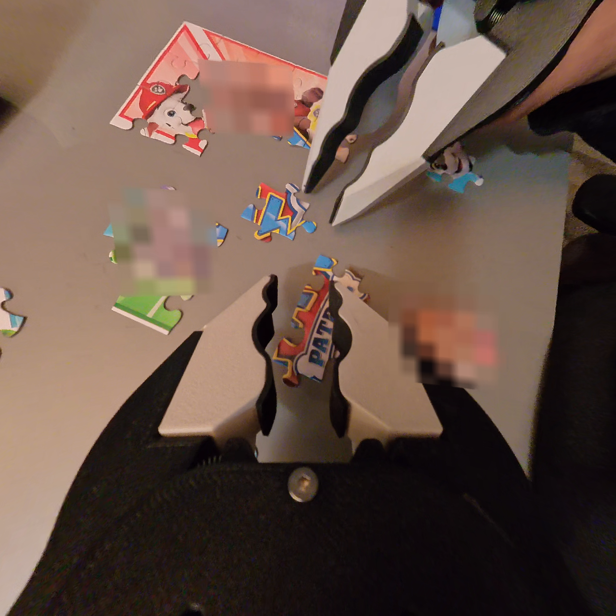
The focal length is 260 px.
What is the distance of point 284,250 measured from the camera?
175 millimetres

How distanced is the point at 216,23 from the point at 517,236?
0.30 metres

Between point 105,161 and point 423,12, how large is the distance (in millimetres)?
203

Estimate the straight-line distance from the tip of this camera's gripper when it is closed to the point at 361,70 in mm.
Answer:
109

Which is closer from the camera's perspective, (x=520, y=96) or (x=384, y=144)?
(x=520, y=96)

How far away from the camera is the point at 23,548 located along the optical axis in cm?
12.2

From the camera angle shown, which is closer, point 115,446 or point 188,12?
point 115,446

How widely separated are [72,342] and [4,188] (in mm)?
113

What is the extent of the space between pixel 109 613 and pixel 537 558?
0.223 feet

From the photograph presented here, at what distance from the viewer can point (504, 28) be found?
95mm

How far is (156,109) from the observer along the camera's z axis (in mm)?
191

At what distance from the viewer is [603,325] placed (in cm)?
16.1

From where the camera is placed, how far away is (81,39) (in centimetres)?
19.8

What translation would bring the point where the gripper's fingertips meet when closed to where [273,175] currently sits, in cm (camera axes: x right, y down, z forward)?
(-2.5, -8.2, 3.6)

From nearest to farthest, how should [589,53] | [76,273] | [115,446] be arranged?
[115,446]
[589,53]
[76,273]

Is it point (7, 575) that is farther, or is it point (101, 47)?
point (101, 47)

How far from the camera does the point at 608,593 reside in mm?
112

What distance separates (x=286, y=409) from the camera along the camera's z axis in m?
0.15

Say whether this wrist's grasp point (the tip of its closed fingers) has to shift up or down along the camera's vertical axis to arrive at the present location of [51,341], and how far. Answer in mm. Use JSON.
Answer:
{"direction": "down", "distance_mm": 33}

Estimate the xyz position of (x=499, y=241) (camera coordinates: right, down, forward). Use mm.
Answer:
(146, -51, 197)

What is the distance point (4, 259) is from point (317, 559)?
0.22 metres

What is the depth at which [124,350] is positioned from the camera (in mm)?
149

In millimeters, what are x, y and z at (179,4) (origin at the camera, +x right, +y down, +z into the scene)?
(-109, -256, 218)

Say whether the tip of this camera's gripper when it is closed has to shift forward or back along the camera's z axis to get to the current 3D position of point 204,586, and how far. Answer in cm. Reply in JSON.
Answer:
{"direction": "back", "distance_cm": 11.4}

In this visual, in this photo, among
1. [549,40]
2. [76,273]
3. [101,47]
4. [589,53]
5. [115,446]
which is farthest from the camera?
[101,47]

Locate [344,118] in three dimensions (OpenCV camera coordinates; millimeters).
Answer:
(20, -102, 139)

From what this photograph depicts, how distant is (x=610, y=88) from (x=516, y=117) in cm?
6.3
